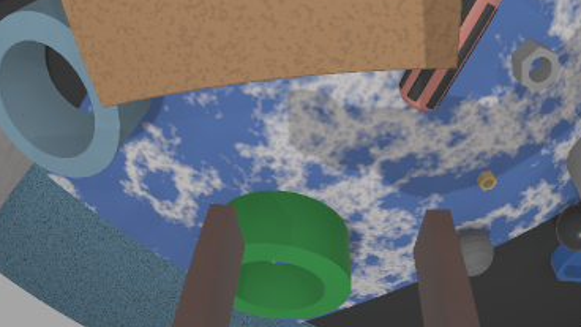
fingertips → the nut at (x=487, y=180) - 173 mm
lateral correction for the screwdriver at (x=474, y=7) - right
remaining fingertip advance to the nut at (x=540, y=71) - 100 mm
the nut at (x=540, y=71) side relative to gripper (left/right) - right
